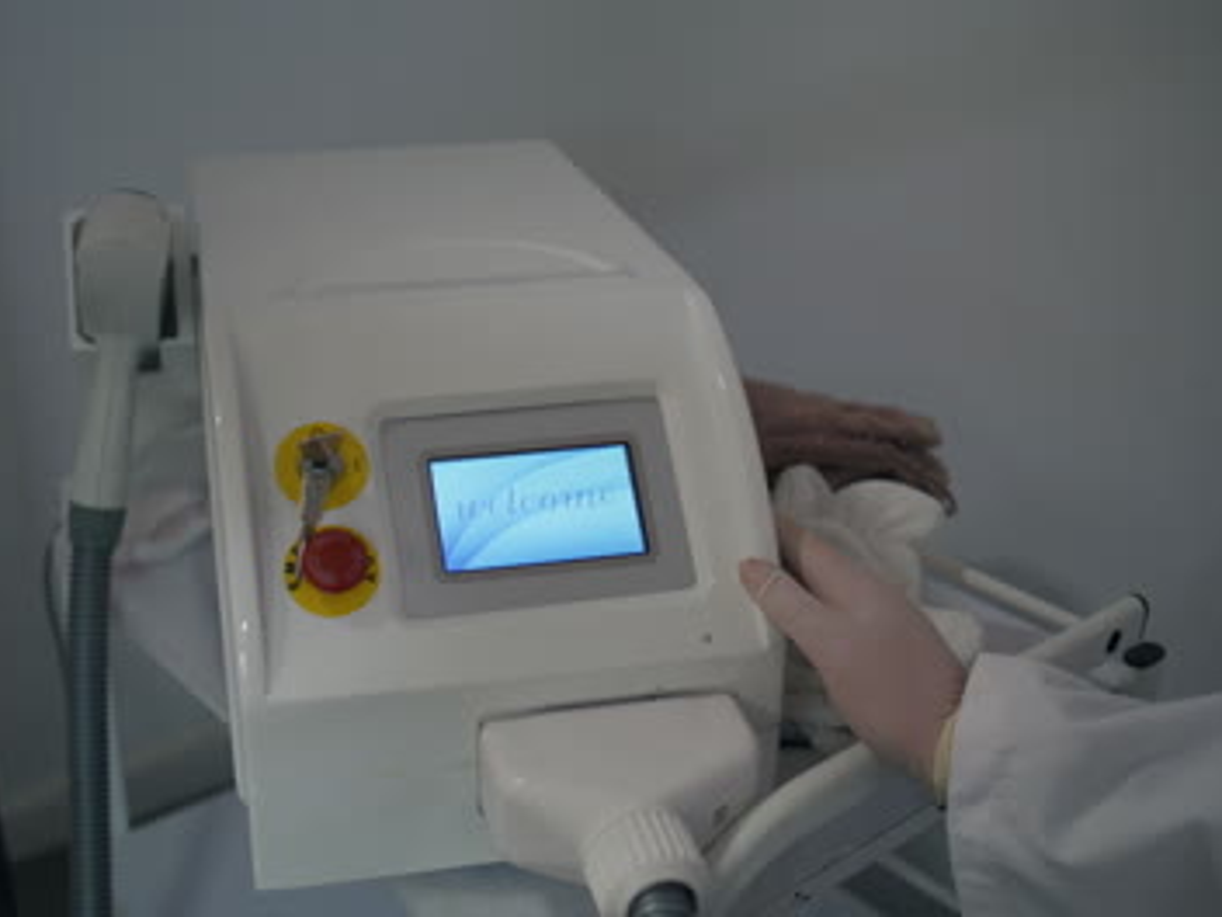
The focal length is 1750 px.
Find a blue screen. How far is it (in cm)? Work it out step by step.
Location: (536, 508)
Edge pixels: (435, 512), (637, 501)
Size in pixels = √((637 − 435)² + (512 − 501)²) = 202 px
Actual size ≈ 10.6 cm
Depth = focal length × actual size / size in pixels = 1750 × 10.6 / 202 = 91.8 cm
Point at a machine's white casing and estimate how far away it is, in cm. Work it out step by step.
Location: (425, 345)
Edge pixels: (432, 866), (459, 151)
Size in pixels = √((459 − 432)² + (866 − 151)²) = 716 px
Actual size ≈ 37.7 cm
Depth = focal length × actual size / size in pixels = 1750 × 37.7 / 716 = 92.1 cm
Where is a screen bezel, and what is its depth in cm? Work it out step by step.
Location: (525, 435)
Edge pixels: (390, 508), (678, 494)
Size in pixels = √((678 − 390)² + (508 − 494)²) = 288 px
Actual size ≈ 15.1 cm
Depth = focal length × actual size / size in pixels = 1750 × 15.1 / 288 = 91.8 cm
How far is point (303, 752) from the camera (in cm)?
86.6
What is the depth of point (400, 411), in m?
0.923
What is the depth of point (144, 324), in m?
0.997
